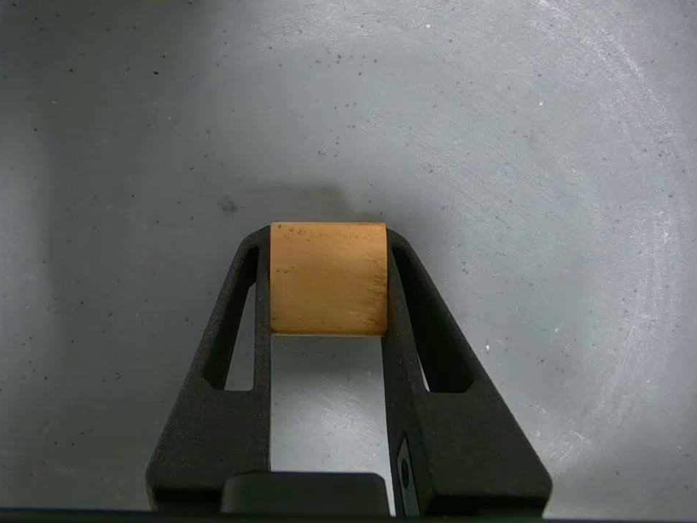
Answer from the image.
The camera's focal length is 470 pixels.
Input: Please tell me the depth of the gray plate at (64, 218) as seen from the camera. Round it.
Output: 5in.
Input: gripper aperture needed for the tan-brown cube at (328, 277)? Round it.
Output: 1in.
